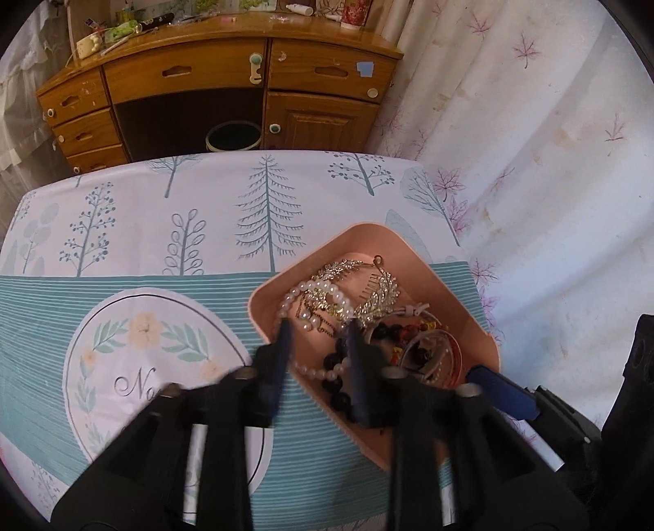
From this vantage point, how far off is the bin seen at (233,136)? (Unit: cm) 82.6 cm
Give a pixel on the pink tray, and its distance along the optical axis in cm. (449,294), 18.2 cm
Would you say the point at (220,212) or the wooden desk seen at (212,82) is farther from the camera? the wooden desk seen at (212,82)
